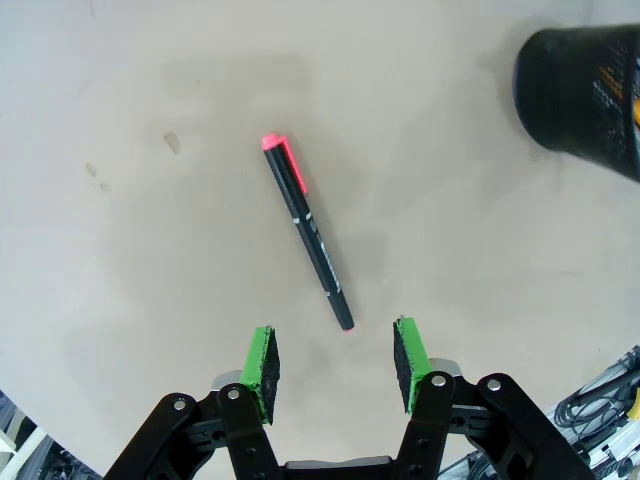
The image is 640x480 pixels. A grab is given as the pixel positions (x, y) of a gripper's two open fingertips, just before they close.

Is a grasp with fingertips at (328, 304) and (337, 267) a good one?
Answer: No

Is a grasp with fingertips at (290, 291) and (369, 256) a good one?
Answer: Yes

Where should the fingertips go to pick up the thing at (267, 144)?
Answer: [[288, 250], [341, 231]]

